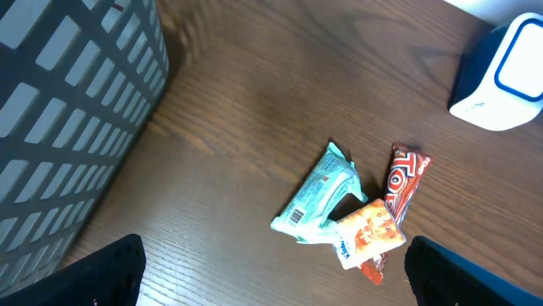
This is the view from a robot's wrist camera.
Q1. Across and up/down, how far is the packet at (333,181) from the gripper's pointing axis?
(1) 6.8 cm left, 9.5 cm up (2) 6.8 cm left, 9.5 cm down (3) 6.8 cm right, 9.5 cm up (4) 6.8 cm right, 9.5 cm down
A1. (4) 6.8 cm right, 9.5 cm down

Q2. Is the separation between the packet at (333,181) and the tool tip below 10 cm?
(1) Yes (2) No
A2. (2) No

